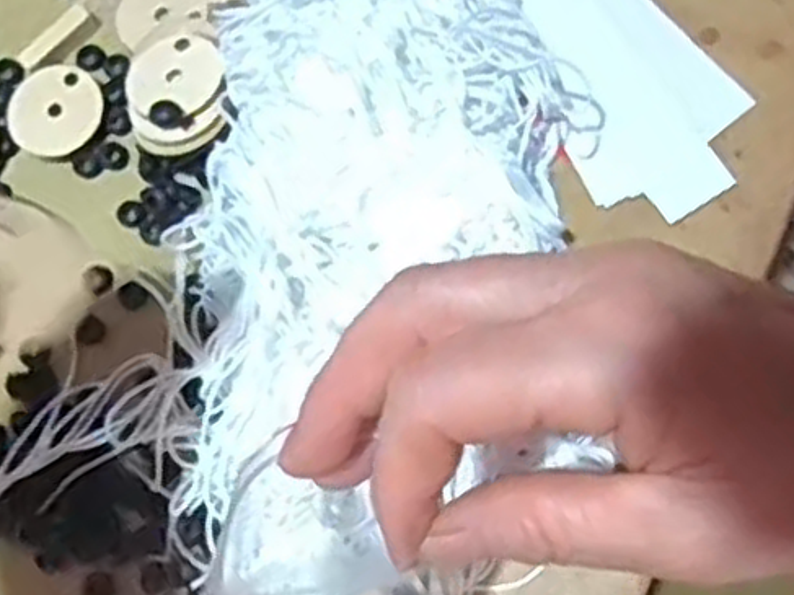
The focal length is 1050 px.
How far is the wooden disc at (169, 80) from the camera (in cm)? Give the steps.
Endpoints: (125, 78), (223, 78)
Actual span ≈ 3.4 cm
Apparent span = 223 − 125 = 98 px
Depth = focal length × actual span ÷ apparent span = 1050 × 3.4 ÷ 98 = 36.4 cm
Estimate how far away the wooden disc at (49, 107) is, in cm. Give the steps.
Endpoints: (6, 112), (103, 112)
Actual span ≈ 3.5 cm
Apparent span = 103 − 6 = 97 px
Depth = focal length × actual span ÷ apparent span = 1050 × 3.5 ÷ 97 = 37.9 cm
